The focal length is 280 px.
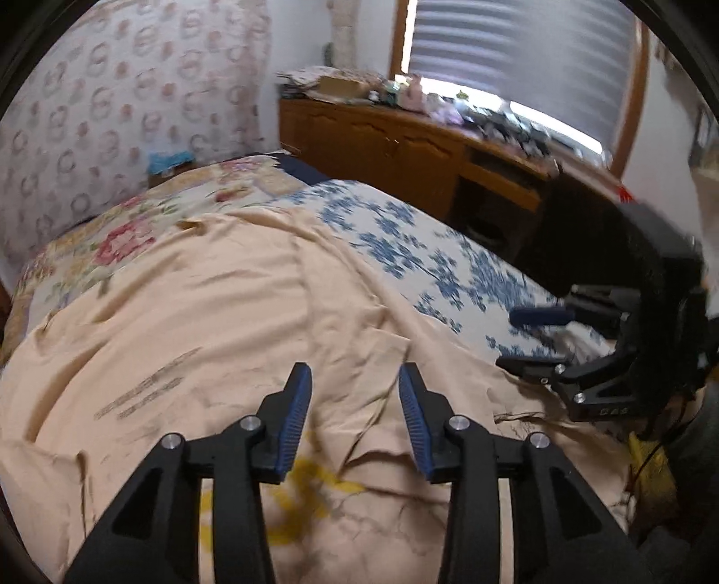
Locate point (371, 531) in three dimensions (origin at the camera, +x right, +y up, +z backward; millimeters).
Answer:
(7, -122, -106)

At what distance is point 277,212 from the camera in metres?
0.286

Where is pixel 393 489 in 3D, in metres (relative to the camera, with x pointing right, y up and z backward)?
(0.020, -0.104, -0.124)

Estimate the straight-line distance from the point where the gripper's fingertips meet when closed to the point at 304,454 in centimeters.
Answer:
6.0

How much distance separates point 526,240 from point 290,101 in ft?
6.073

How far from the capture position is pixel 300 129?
1.696 metres

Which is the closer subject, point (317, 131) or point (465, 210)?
point (465, 210)

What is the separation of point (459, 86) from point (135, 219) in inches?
71.45

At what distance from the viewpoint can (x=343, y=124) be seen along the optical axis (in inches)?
55.51

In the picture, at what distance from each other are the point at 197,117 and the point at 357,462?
206.9cm

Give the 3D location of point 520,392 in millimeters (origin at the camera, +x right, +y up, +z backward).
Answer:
(119, -68, -167)

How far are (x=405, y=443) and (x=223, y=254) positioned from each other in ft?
0.730

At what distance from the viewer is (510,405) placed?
161mm

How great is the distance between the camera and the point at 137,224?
758 mm

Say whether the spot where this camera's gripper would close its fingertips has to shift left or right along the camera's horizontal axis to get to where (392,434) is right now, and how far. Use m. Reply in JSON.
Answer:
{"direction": "right", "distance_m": 0.021}

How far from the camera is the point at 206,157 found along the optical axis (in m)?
1.544

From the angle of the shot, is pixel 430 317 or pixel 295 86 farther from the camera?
pixel 295 86

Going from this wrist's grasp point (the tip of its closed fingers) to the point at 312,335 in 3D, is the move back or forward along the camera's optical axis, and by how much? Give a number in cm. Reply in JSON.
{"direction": "forward", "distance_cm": 6.1}

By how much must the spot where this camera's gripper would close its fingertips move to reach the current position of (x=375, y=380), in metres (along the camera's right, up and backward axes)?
(0.012, -0.018, -0.040)

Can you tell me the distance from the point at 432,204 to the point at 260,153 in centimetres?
141.1

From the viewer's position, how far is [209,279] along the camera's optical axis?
21.6 centimetres

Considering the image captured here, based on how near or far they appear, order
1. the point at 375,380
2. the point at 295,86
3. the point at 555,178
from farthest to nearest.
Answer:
1. the point at 295,86
2. the point at 555,178
3. the point at 375,380

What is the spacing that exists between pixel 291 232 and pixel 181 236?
123 millimetres

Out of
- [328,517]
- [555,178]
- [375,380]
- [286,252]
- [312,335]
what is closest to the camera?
[328,517]

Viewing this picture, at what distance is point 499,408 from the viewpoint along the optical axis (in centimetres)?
15.9

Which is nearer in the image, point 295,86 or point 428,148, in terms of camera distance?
point 428,148

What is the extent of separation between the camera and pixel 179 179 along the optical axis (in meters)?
0.991
